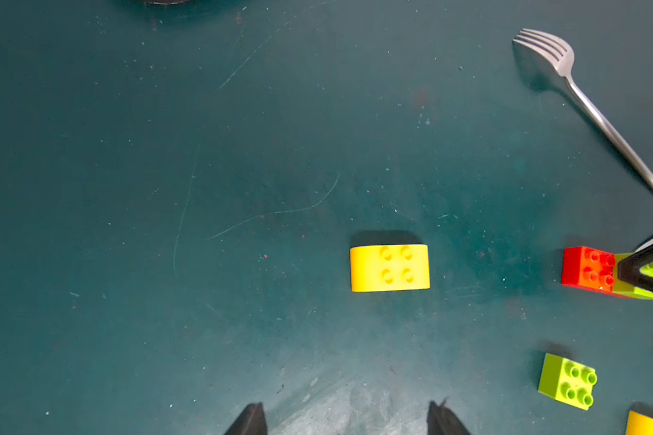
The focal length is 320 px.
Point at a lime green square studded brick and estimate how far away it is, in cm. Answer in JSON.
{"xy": [568, 380], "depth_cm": 25.3}
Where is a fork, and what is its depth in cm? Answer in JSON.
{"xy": [543, 43], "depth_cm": 29.2}
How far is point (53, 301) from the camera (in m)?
0.209
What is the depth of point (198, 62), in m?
0.242
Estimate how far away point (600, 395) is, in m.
0.280
